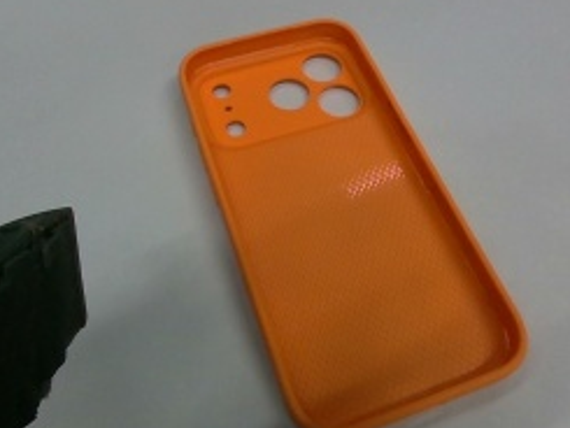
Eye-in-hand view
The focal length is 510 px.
Input: distance camera the case at (350, 247)
[m] Digits only.
Output: 0.174
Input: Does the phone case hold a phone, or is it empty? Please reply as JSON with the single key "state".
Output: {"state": "empty"}
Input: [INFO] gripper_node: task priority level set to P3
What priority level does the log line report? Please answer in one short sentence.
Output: The log line reports a priority level of P3.
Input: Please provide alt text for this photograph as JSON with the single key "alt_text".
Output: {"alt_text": "An orange phone case lying on a pale surface, with a dark object at the left edge."}
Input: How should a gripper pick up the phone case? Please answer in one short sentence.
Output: Grasp the case gently by its raised rim, as it may flex under pressure.
Input: If you stretched a string from the spot at pixel (303, 366) straight to the case at (350, 247), how long would it be? [m] Digits only.
Output: 0.043
Input: Looking at this photo, what's the depth of the spot at pixel (257, 287)? [m] Digits only.
Output: 0.166
